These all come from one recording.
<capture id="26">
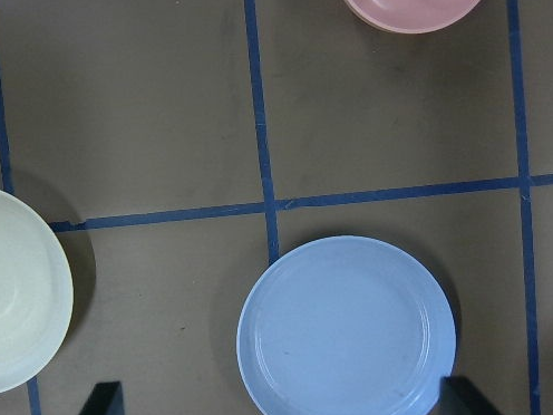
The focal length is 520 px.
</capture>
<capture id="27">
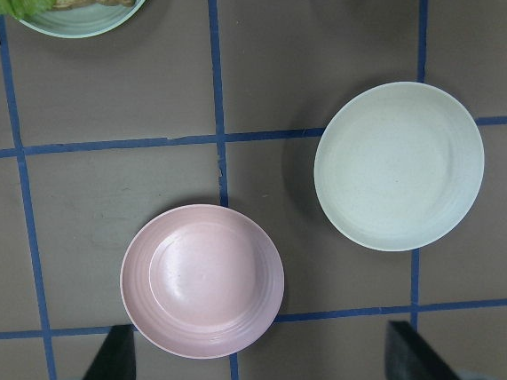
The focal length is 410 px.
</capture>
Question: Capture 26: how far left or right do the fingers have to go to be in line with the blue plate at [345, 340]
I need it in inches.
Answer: right 3.4 inches

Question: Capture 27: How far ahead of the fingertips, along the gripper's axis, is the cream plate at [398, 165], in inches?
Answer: approx. 13.8 inches

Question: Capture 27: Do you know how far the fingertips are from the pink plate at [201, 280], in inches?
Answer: approx. 14.9 inches

